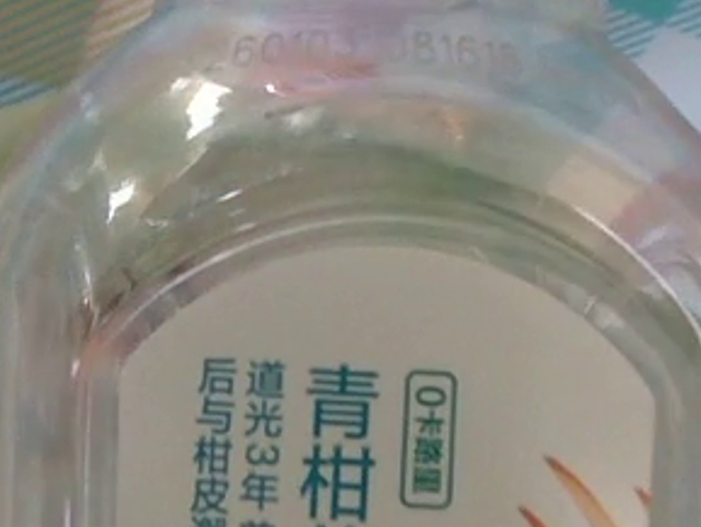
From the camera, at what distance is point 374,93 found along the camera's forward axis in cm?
6.8

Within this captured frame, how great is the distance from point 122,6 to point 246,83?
1.739 feet

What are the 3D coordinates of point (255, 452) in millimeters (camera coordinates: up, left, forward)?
(-12, 6, 59)

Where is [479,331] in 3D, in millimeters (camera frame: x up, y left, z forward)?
(-4, -8, 60)

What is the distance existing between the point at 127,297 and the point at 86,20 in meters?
0.546

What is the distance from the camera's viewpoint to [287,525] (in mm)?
58

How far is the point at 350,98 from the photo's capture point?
6.7cm

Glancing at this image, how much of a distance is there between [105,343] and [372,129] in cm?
2.3

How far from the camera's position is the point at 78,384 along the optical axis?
0.063m

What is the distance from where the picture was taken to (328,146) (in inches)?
2.58

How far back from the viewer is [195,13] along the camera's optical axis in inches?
3.08

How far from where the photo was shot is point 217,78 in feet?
0.230

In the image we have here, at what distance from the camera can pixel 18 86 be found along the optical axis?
1.945 ft

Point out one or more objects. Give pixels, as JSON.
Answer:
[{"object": "clear tea bottle", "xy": [369, 394]}]

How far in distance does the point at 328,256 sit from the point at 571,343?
16 mm
